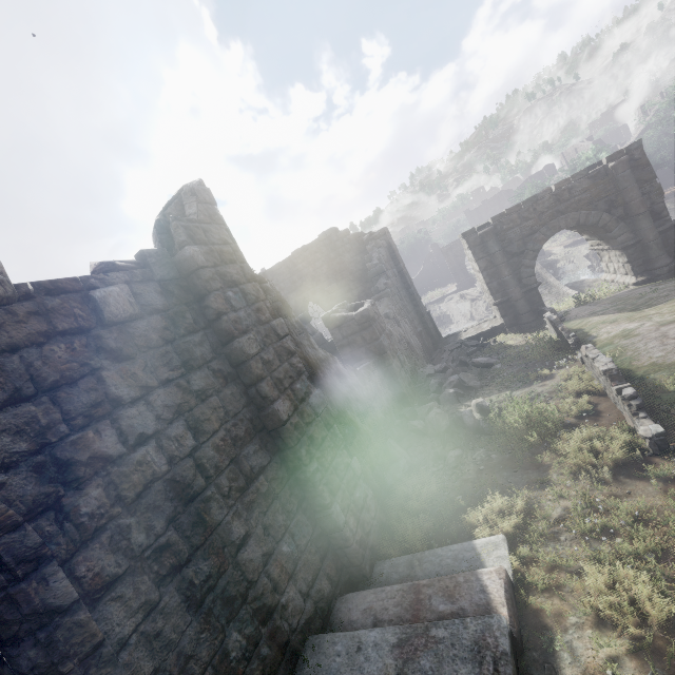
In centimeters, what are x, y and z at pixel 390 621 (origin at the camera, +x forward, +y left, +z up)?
(407, -64, -343)

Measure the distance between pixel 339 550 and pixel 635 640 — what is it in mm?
3440

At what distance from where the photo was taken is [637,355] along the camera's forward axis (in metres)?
7.72

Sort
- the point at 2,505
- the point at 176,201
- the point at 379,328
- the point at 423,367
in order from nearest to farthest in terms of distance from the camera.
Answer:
the point at 2,505 < the point at 176,201 < the point at 379,328 < the point at 423,367

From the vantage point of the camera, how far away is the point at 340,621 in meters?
4.43

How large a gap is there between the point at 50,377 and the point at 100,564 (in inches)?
64.2

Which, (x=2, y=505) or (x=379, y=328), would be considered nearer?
(x=2, y=505)

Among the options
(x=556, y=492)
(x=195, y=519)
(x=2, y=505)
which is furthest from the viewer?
(x=556, y=492)

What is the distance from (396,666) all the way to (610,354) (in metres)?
9.02

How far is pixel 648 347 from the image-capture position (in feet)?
25.6

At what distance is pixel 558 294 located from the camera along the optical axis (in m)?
24.5

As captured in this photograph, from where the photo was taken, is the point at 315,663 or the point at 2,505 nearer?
the point at 2,505

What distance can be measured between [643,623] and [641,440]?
3.03 meters

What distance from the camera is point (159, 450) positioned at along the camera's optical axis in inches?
140

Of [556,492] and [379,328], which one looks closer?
[556,492]

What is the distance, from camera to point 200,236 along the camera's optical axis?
5.03m

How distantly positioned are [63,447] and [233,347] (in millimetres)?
2253

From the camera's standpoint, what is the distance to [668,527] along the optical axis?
3.95 meters

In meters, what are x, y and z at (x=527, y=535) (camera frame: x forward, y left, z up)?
(4.60, -2.60, -2.70)

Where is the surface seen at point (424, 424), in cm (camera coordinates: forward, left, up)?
(859, -221, -221)

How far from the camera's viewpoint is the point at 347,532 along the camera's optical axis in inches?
202

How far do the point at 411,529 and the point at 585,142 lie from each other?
3207 inches

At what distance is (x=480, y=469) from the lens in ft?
21.7
